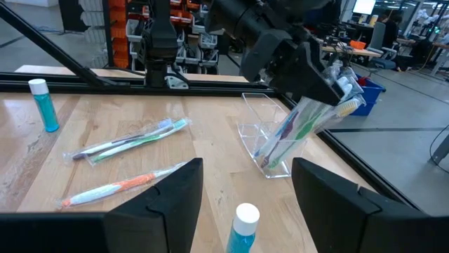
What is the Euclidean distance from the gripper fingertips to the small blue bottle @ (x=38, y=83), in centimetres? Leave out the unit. 41.8
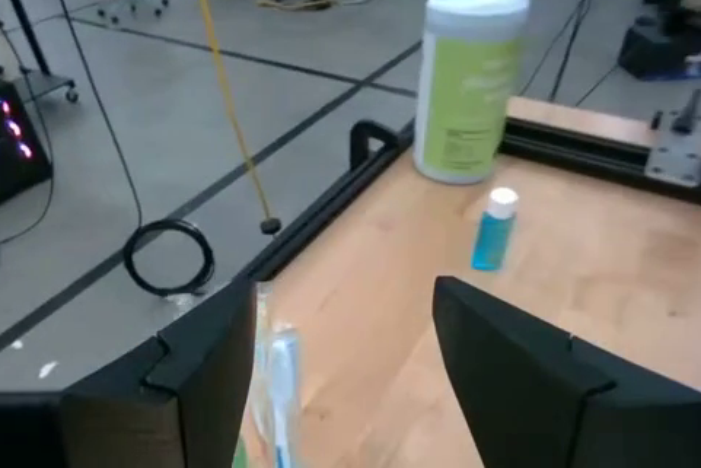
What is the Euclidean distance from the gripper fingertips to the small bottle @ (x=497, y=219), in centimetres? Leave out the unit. 37.0
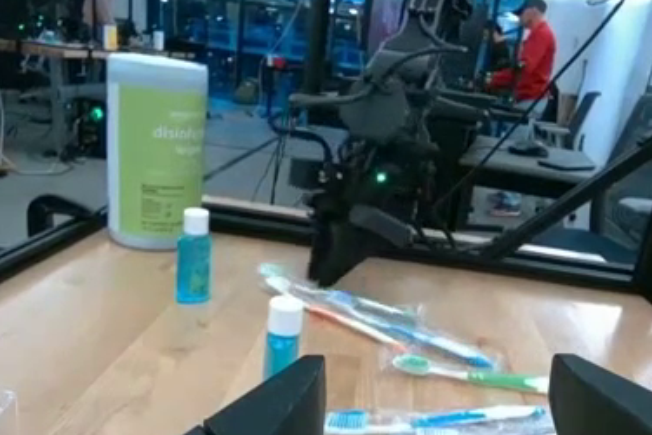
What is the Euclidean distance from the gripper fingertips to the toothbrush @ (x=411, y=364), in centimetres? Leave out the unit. 38.7
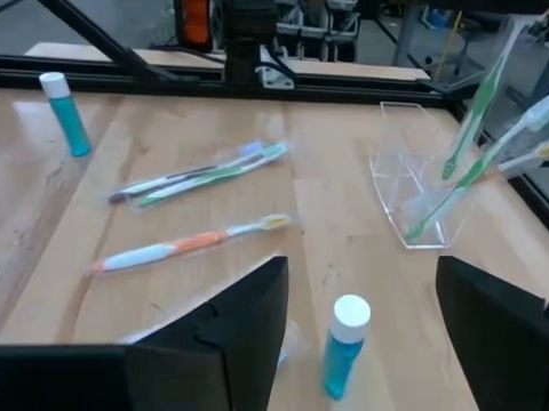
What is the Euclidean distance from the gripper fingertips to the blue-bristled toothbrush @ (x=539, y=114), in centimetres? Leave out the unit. 25.4
